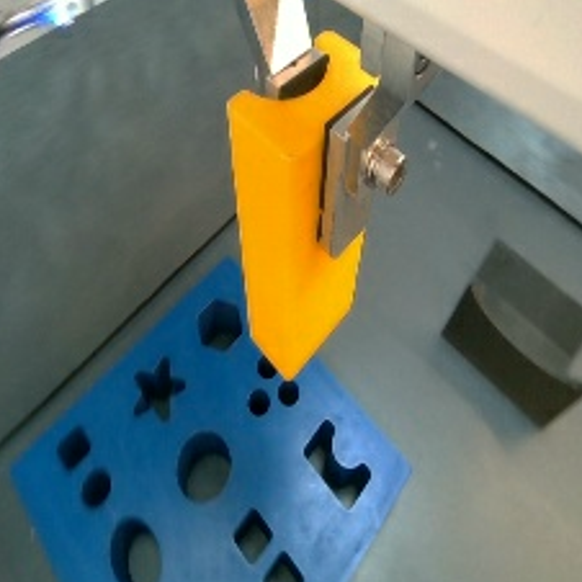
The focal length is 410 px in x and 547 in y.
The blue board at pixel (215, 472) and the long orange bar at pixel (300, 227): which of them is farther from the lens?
The blue board.

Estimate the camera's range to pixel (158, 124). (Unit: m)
Approx. 0.431 metres.

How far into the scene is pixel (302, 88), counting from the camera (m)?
Approx. 0.128 metres.

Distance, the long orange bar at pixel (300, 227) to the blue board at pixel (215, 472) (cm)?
Approx. 28.5 centimetres.

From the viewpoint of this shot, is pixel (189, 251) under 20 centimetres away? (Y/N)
N.

